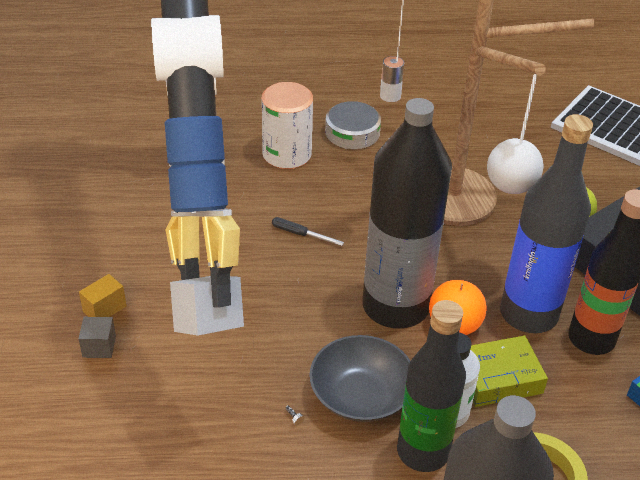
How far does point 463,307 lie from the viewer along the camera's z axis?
1180 millimetres

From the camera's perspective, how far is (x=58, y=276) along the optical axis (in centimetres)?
128.0

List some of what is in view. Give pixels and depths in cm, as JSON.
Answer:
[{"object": "bottle", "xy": [549, 236], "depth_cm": 111.8}]

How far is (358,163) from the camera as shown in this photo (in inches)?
57.72

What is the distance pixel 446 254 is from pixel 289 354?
0.277 m

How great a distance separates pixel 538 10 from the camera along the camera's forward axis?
5.918 feet

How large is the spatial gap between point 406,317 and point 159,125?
543 mm

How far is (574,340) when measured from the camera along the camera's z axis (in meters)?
1.215

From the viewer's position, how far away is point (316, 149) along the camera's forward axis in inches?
58.57

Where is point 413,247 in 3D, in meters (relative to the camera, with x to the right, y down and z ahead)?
(0.108, 0.009, 1.133)

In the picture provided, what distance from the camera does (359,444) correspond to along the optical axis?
1.103m

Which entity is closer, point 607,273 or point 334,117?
point 607,273

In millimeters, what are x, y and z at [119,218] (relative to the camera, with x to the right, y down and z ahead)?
(-280, -30, 1364)

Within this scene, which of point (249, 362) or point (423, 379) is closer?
point (423, 379)

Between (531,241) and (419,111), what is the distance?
0.721 ft

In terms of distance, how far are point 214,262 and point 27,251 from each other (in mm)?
446

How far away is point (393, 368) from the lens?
1.165m
